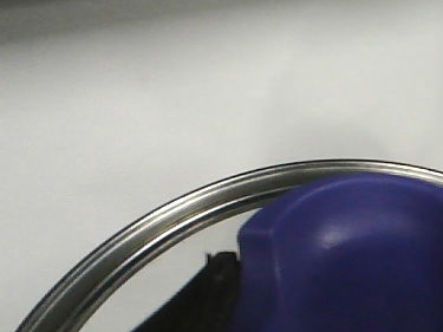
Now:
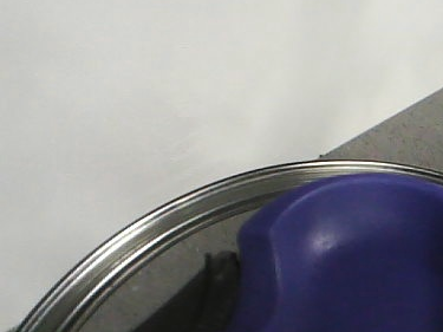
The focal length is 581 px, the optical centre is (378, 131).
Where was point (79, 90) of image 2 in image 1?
[439, 129]
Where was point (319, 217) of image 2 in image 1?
moved
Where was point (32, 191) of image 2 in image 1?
hidden
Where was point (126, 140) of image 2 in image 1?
out of view
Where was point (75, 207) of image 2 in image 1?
hidden
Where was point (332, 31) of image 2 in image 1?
out of view
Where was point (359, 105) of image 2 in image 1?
out of view
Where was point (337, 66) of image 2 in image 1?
out of view
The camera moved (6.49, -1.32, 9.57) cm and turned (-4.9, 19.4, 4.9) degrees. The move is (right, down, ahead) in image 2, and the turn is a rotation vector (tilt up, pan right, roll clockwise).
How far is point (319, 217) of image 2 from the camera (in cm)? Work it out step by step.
In image 1: it moved, so can't triangulate
Depth: about 12.3 cm
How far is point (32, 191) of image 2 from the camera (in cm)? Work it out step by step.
In image 1: hidden, so can't triangulate
Depth: about 33.4 cm
